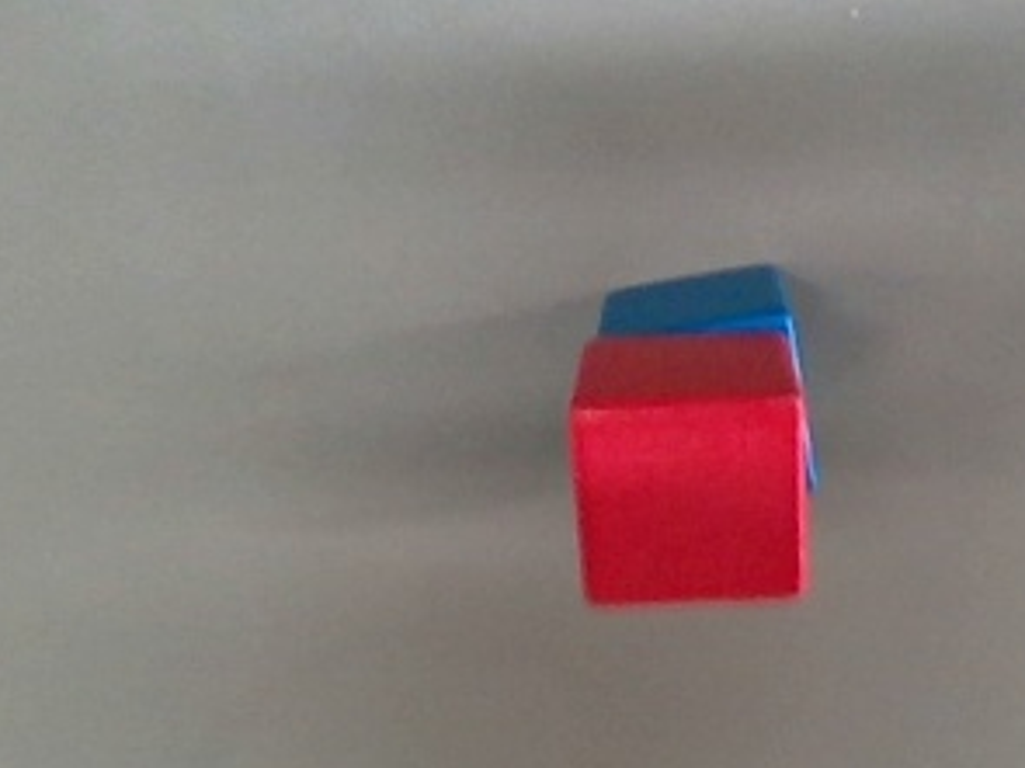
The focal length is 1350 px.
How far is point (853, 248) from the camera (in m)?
0.368
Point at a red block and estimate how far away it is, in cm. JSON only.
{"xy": [696, 495], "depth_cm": 27.6}
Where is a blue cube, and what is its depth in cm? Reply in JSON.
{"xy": [710, 300], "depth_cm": 34.7}
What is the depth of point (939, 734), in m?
0.426
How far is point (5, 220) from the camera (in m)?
0.362
